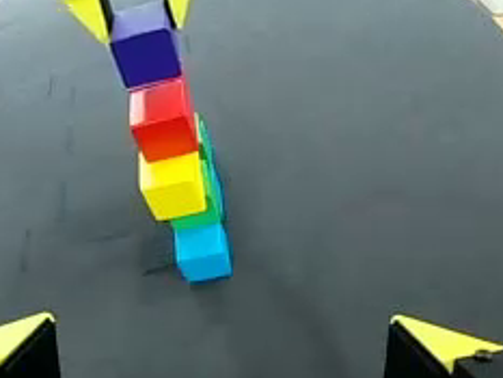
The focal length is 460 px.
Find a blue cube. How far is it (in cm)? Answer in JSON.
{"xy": [201, 245], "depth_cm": 28.0}
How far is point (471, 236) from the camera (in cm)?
27.5
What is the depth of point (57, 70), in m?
0.516
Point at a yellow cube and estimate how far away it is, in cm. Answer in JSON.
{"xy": [171, 184], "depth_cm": 24.4}
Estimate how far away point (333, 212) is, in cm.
31.3
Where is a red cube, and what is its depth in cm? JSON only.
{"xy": [162, 115], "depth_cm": 23.8}
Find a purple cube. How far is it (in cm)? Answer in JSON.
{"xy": [143, 37], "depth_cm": 21.6}
